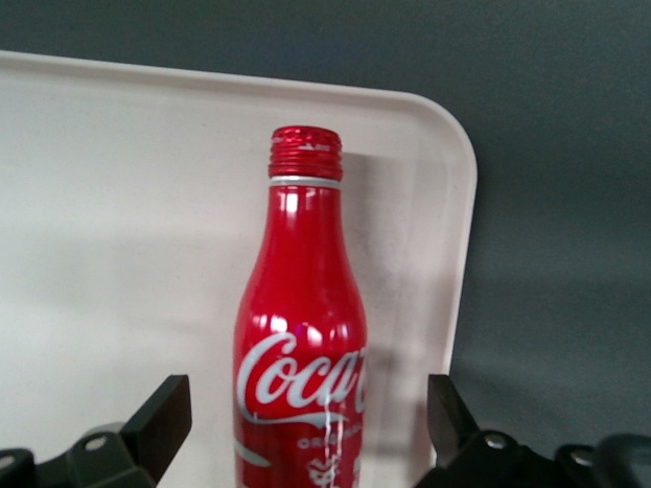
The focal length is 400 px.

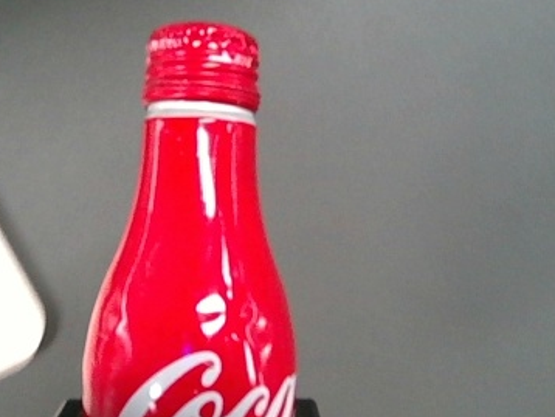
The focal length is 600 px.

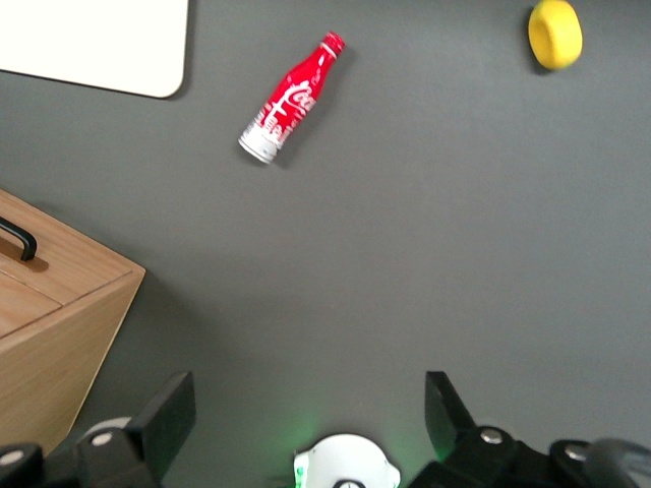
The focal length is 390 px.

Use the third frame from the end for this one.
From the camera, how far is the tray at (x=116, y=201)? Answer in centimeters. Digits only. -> 18.8
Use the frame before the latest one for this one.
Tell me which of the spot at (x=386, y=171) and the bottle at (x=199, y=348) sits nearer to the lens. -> bottle at (x=199, y=348)
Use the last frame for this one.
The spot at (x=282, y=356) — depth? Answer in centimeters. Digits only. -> 65.0
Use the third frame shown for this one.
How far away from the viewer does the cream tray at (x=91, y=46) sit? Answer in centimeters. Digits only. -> 54.1
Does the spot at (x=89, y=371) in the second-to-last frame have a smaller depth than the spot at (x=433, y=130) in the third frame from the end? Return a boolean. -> true
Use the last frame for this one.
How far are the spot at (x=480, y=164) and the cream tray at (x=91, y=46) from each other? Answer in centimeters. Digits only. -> 57.1
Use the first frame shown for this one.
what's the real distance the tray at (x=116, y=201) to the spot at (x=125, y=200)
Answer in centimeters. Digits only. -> 0.5
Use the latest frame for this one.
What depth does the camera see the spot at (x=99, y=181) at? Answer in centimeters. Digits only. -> 58.9
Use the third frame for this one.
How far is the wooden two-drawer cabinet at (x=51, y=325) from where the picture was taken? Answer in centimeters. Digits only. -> 41.5
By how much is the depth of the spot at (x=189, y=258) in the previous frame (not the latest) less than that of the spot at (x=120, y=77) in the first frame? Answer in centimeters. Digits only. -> 6.1
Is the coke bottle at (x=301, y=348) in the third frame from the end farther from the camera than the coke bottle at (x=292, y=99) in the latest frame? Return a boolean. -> false
